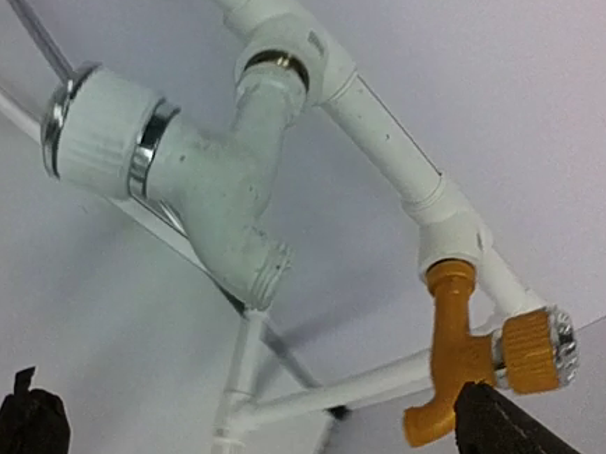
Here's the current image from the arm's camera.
Prompt: Suppose we store range-from-camera for the white faucet located at column 191, row 178 and the yellow-orange faucet located at column 453, row 352. Which gets the minimum of the two ranges, the white faucet located at column 191, row 178 or the yellow-orange faucet located at column 453, row 352?
Response: the white faucet

Prompt: If a line-scan sensor read this frame column by column starting from the right edge, which would it capture first, the yellow-orange faucet located at column 453, row 352 or the white faucet located at column 191, row 178?
Response: the yellow-orange faucet

Prompt: Turning the picture 90 degrees clockwise into portrait, which half would hold the yellow-orange faucet located at column 453, row 352, the top or bottom?
Response: bottom

